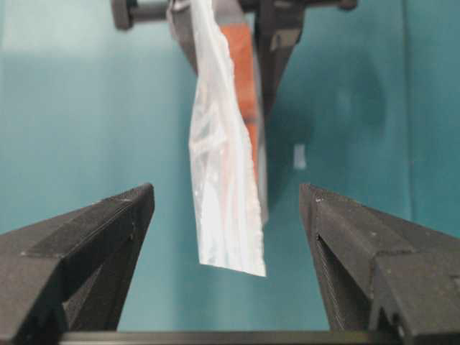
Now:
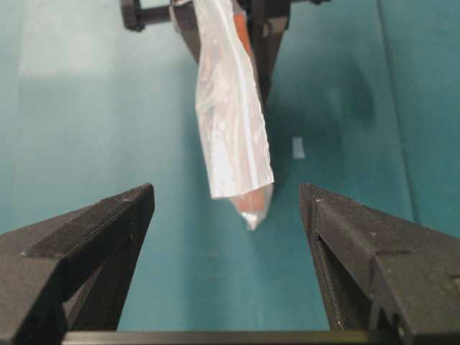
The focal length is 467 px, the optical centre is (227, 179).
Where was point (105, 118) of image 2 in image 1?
[95, 110]
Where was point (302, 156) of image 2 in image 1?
[303, 165]
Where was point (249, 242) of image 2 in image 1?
hidden
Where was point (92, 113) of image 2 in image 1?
[81, 103]
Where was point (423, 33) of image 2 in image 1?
[449, 33]
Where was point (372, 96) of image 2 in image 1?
[385, 103]
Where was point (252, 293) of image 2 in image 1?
[242, 307]
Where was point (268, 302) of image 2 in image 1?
[257, 316]
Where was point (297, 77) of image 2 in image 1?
[305, 76]
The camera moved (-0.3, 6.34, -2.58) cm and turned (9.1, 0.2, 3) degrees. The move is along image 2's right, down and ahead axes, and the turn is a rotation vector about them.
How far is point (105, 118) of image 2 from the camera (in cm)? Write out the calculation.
Match in image 1: (95, 110)
Lens distortion: small
With the camera's turn undone = (95, 110) rotated by (-9.1, -0.2, -3) degrees = (93, 192)
Shift in y = 192 - 118 = 74 px
Pixels from centre = 192 - 179 = 13 px
Depth = (focal length * move down - pixels from centre * move ahead) / shift = (467 * 6.34 - 13 * (-2.58)) / 74 = (2960.78 - (-33.54)) / 74 = 2994.32 / 74 = 40.5 cm
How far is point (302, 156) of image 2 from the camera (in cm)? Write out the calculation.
Match in image 1: (303, 165)
Lens distortion: small
With the camera's turn undone = (303, 165) rotated by (-9.1, -0.2, -3) degrees = (303, 235)
Shift in y = 235 - 156 = 79 px
Pixels from centre = 235 - 179 = 56 px
Depth = (focal length * move down - pixels from centre * move ahead) / shift = (467 * 6.34 - 56 * (-2.58)) / 79 = (2960.78 - (-144.48)) / 79 = 3105.26 / 79 = 39.3 cm
